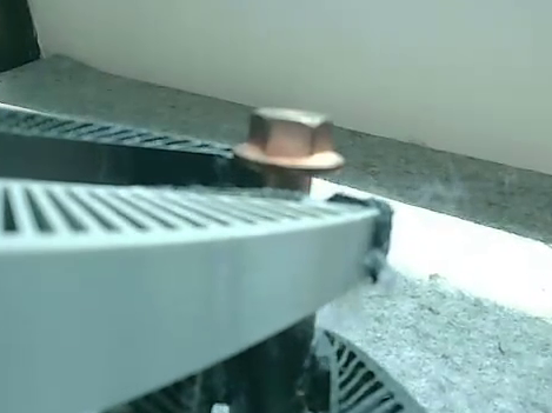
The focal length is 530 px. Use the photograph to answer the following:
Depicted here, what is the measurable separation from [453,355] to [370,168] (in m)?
0.209

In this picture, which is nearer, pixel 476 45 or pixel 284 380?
pixel 284 380

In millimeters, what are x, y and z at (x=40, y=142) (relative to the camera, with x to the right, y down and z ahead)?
(-39, -10, 91)

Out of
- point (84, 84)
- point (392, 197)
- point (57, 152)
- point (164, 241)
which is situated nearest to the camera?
point (164, 241)

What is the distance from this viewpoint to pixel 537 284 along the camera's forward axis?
1.030 ft

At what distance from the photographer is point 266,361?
0.102m

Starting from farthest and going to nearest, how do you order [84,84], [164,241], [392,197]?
[84,84]
[392,197]
[164,241]

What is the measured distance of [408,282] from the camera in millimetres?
319

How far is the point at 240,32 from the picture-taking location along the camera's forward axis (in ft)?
1.775

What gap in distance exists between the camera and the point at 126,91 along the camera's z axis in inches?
24.33

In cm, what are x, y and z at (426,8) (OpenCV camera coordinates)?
(12.0, -15.7, 42.9)

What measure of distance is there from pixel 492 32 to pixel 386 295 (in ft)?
0.769

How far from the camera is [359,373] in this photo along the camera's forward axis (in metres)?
0.103

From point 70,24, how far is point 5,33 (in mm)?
92

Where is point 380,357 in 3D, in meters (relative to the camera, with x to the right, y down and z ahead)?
(0.054, 0.078, 0.268)

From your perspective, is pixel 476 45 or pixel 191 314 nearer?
pixel 191 314

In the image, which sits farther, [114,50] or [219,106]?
[114,50]

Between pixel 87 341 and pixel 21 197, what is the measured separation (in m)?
0.025

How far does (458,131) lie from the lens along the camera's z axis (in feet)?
1.503

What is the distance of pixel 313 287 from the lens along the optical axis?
7.7 cm

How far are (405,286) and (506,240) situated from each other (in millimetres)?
90

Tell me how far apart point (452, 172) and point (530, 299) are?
157mm

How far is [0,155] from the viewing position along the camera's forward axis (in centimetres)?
9.0
